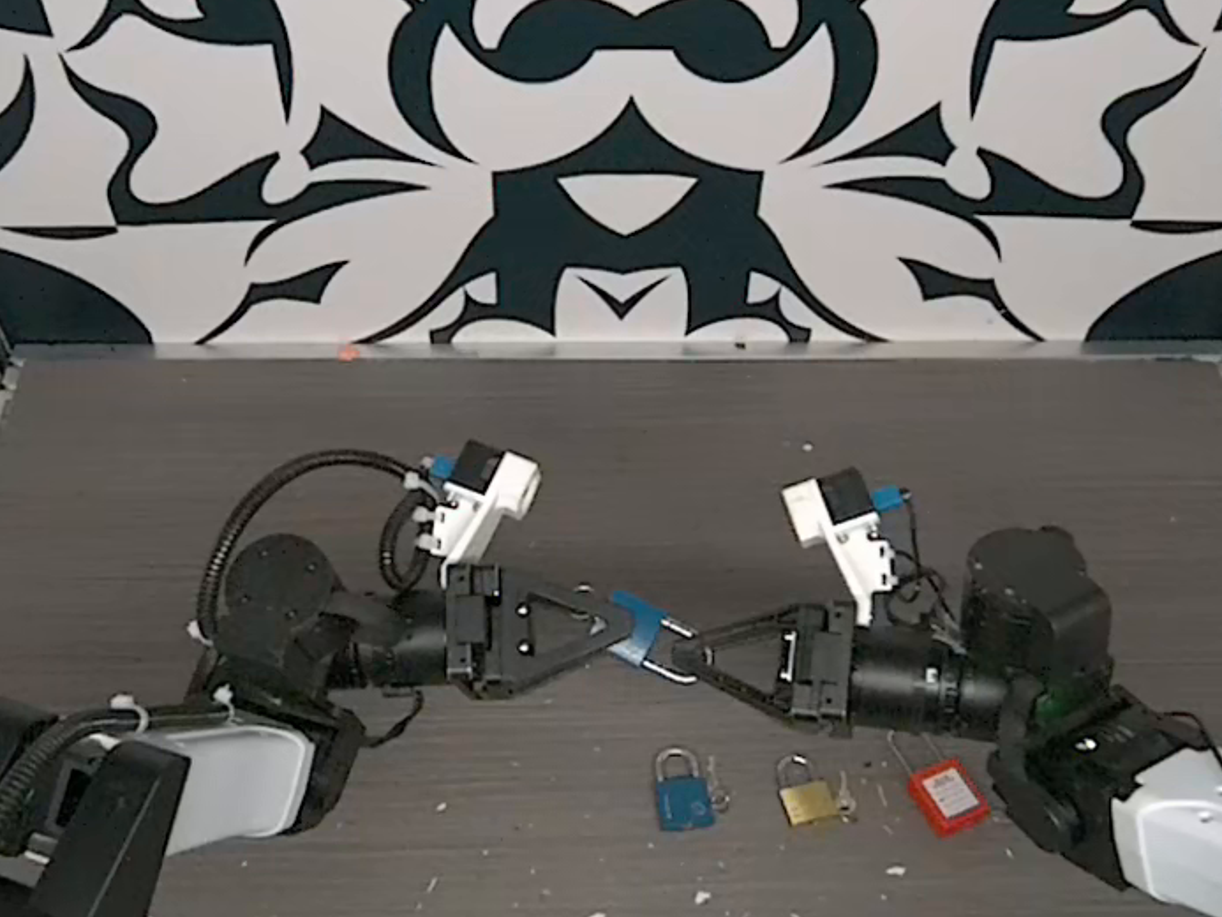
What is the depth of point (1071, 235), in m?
1.194
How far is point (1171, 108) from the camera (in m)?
1.097
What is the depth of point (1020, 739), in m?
0.664
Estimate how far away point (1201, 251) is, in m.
1.209
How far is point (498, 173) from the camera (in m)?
1.146
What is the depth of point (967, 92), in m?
1.089
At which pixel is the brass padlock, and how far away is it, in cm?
(804, 797), 96.4 cm
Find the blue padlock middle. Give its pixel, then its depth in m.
(686, 801), 0.950 m
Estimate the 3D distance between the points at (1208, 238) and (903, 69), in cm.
34.9
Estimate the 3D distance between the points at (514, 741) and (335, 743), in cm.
25.8
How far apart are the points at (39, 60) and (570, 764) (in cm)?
68.1
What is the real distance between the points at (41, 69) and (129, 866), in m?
0.761
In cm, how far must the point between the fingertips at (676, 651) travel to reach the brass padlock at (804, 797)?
26.0
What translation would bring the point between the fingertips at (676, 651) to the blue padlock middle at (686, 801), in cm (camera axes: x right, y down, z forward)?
2.3, 12.8, 18.5
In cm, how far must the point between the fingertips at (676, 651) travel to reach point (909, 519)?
15.1
